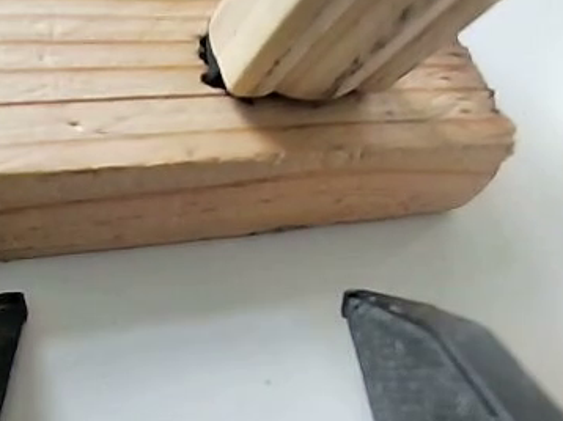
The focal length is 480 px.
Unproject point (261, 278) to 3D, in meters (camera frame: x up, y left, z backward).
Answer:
(-0.016, 0.005, -0.111)

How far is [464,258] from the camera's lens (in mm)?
138

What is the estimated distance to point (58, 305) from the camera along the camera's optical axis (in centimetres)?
9.1

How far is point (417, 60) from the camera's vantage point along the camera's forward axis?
107 millimetres

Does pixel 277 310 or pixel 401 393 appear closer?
pixel 401 393

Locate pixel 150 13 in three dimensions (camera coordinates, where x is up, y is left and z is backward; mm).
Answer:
(43, 29, -109)

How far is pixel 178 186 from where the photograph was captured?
93mm

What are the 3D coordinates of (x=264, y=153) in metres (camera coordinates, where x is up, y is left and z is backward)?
(0.011, 0.003, -0.097)

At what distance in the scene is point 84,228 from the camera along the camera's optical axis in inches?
3.64

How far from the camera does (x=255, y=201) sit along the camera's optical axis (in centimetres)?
10.7

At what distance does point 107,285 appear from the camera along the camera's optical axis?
0.10m

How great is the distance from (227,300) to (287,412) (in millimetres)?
27

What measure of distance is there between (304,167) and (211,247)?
0.03 m

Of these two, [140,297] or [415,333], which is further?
[140,297]

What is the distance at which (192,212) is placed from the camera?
0.10m

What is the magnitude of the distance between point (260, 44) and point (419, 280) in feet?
0.23

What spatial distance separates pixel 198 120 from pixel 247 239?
3.3 cm

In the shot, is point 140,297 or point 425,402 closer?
point 425,402

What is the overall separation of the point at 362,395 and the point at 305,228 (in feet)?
0.14

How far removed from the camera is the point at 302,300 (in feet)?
0.37

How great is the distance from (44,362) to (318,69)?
7.8 cm
